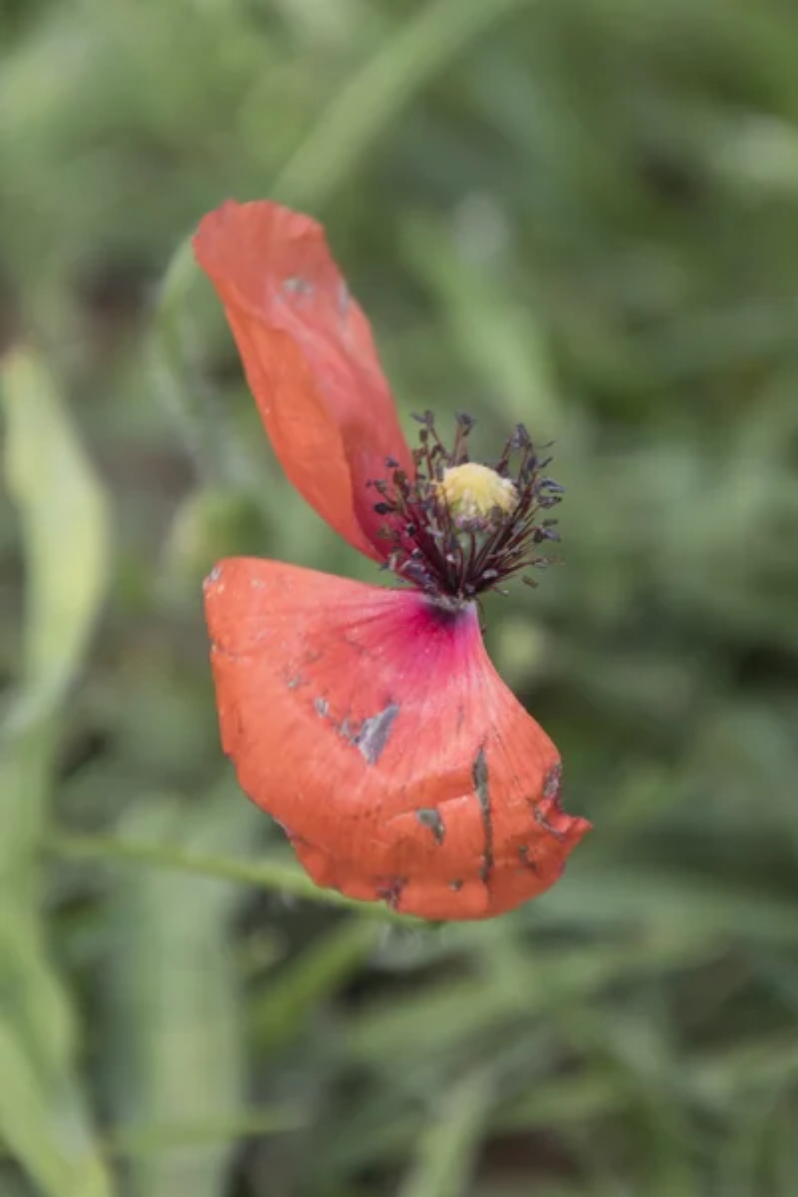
Question: Pick the nearer of the red poppy flower at pixel (x=356, y=651) and point (x=236, y=535).
Answer: the red poppy flower at pixel (x=356, y=651)

Question: How far into the scene is the poppy petal at pixel (x=386, y=743), counting from the camera? In cm, please.
Answer: ~18.1 centimetres

Question: What's the depth of the flower center at pixel (x=465, y=515) in this frame? In cm, please.
Answer: ~19.6 centimetres

Question: depth from camera for point (x=505, y=886)
In cm, please.
Answer: ~17.5 centimetres

Question: Camera-to-pale yellow seed capsule at pixel (x=477, y=495) range? In cm, please.
Answer: ~19.6 centimetres

